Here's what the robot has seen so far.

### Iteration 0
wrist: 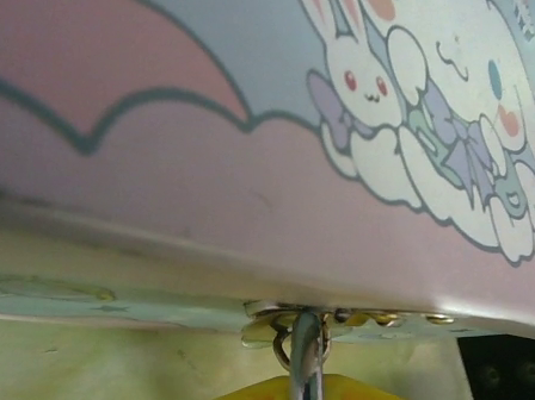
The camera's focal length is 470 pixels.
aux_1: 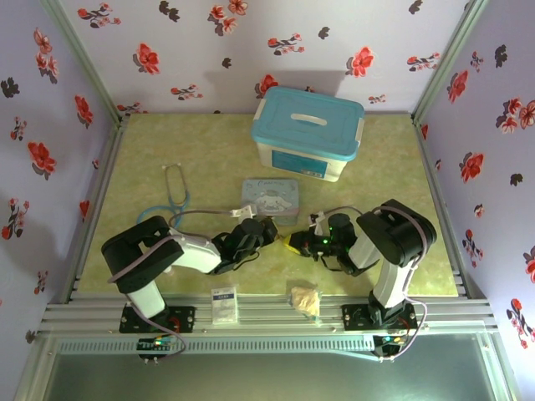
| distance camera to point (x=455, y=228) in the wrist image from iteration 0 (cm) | 7.0 |
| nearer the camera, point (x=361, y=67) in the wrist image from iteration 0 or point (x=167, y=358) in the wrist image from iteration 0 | point (x=361, y=67) in the wrist image from iteration 0 |

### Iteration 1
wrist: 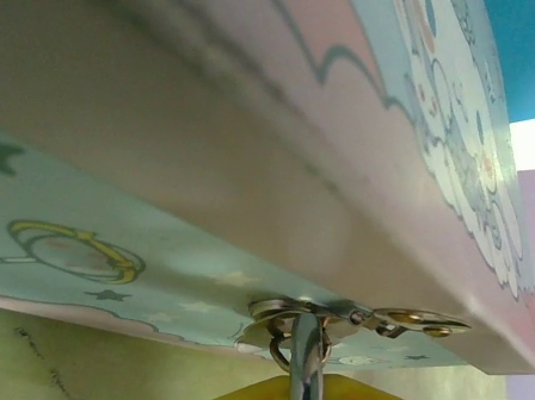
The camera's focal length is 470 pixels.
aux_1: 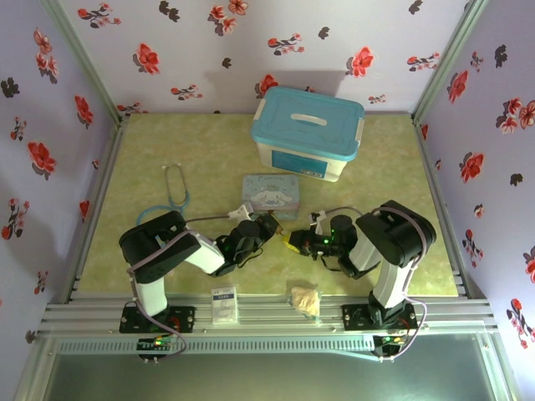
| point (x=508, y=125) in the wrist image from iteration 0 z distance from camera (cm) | 9.4 |
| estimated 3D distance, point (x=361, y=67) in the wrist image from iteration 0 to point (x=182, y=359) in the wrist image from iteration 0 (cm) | 8.6 |

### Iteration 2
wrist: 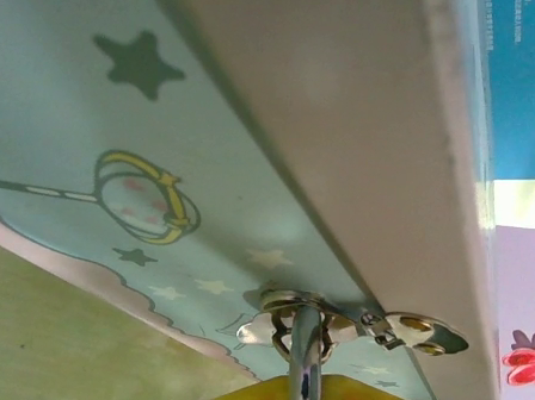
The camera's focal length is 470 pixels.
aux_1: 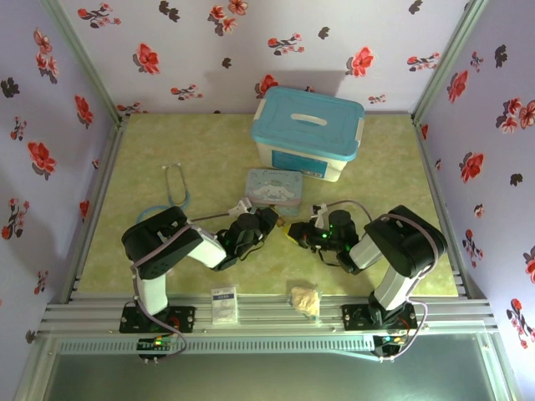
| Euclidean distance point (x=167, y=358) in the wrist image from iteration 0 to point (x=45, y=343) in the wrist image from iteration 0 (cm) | 2.8 |
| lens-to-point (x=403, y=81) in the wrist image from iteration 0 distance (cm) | 6.9 |
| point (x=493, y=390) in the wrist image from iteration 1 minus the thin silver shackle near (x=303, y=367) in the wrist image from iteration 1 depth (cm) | 38.5 |
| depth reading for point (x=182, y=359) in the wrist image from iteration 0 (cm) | 11.6 |
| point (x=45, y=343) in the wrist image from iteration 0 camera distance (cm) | 9.7 |
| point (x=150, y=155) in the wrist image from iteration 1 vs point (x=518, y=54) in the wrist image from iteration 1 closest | point (x=150, y=155) in the wrist image from iteration 1 |
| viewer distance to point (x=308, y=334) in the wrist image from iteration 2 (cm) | 7.9 |
